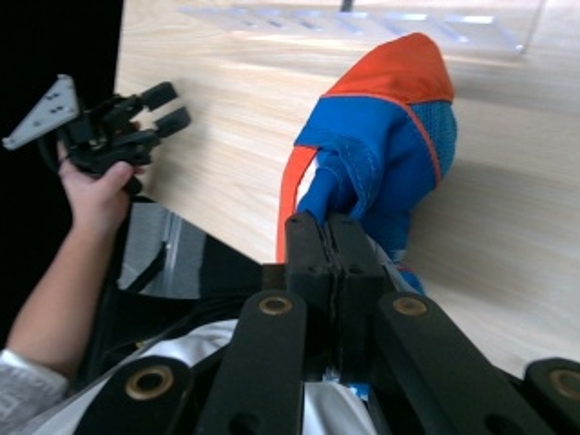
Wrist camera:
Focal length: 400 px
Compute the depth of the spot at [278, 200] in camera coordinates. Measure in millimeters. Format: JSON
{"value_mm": 390}
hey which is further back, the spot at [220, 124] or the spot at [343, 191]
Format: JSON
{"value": "spot at [220, 124]"}
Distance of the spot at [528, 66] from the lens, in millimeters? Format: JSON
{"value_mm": 244}
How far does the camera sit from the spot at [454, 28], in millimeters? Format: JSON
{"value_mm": 228}
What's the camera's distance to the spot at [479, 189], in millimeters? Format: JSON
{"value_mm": 267}
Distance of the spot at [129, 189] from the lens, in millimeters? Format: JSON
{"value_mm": 482}
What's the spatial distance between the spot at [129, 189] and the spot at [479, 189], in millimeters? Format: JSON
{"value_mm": 391}
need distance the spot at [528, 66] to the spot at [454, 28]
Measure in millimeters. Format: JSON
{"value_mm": 57}
